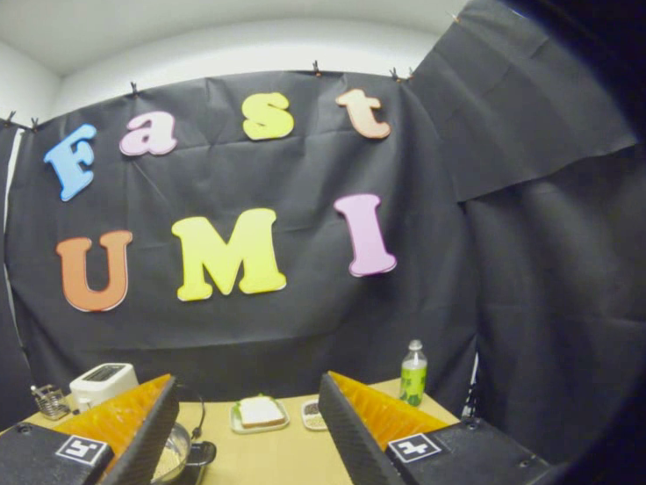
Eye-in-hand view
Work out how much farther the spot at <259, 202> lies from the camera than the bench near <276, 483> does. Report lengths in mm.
623 millimeters
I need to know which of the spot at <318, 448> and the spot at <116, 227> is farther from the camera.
The spot at <116, 227>
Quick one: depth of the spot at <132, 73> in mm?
1027 millimeters
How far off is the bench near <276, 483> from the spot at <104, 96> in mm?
1831 millimeters
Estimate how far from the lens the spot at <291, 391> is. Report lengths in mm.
827 millimeters
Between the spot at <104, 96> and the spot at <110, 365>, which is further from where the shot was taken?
The spot at <104, 96>
